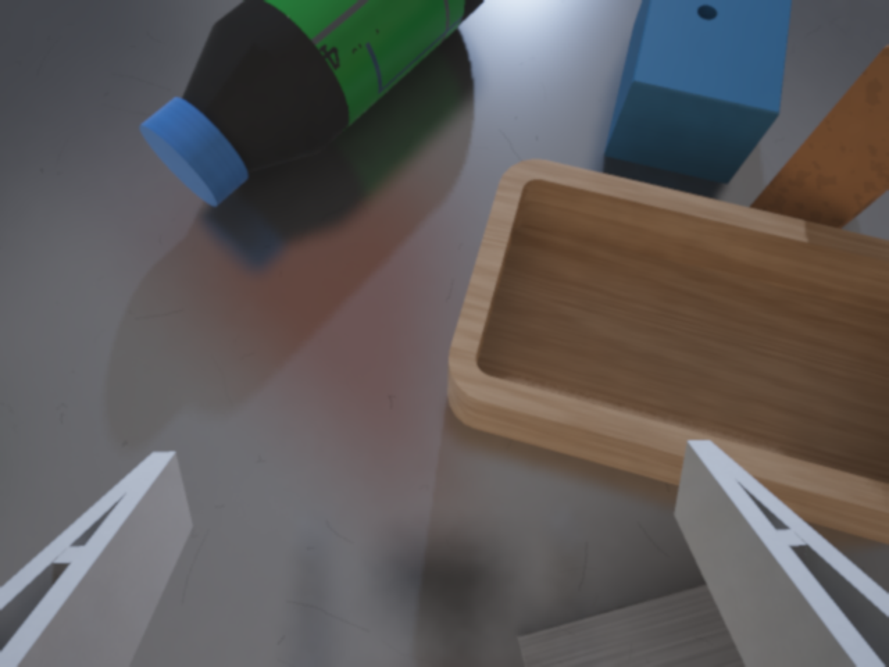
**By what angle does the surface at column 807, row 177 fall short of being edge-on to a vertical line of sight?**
about 0°

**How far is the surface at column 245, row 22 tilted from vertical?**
about 81°

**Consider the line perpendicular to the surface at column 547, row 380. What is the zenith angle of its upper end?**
about 0°

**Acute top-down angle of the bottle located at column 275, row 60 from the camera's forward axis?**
about 40°

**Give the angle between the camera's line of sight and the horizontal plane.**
about 69°

